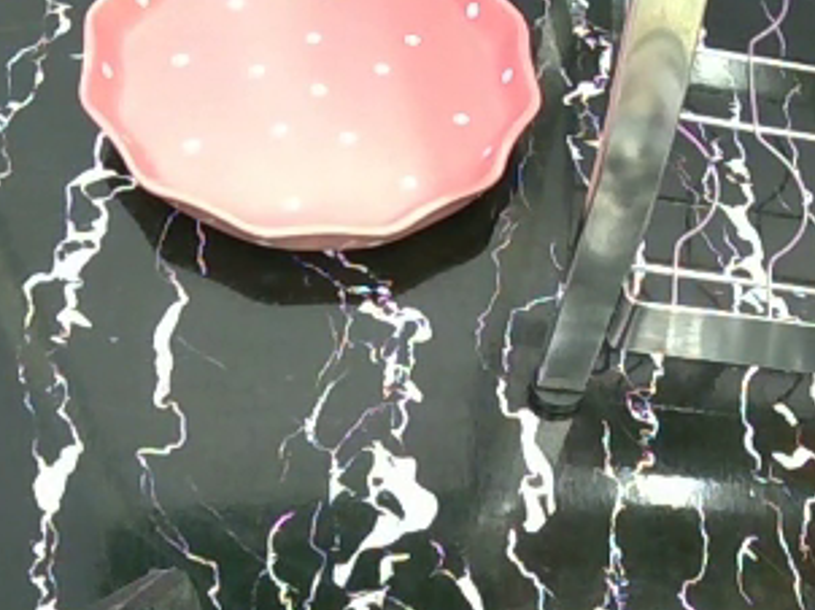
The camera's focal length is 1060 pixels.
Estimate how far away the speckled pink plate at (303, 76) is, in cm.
45.5
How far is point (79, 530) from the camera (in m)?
0.38
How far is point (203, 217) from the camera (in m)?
0.42
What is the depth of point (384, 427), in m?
0.41
